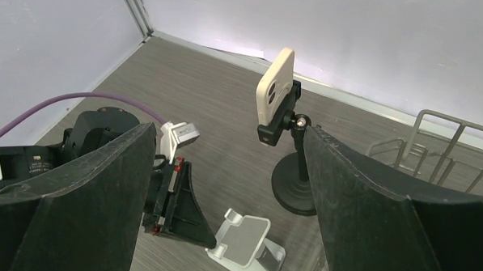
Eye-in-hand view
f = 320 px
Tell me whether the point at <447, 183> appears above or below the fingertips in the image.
below

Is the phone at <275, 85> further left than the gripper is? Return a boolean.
false

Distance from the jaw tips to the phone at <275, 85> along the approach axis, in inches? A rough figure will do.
6

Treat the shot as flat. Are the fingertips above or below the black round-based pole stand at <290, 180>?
above

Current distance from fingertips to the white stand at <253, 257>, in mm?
283

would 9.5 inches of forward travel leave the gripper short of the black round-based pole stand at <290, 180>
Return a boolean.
false

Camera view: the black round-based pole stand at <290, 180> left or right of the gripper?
right

